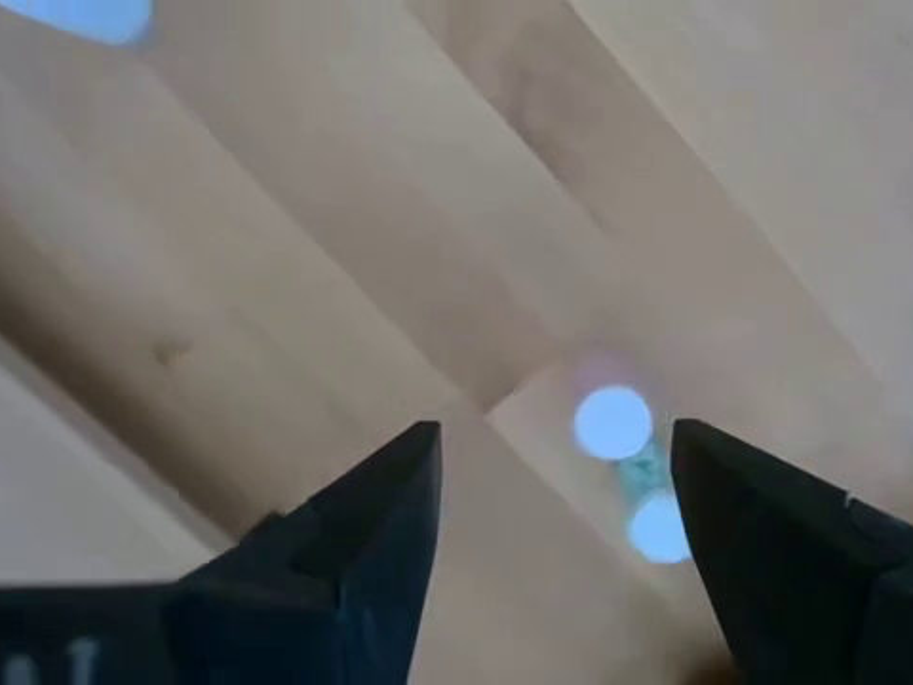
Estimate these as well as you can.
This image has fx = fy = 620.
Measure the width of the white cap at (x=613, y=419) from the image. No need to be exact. 1 inch.
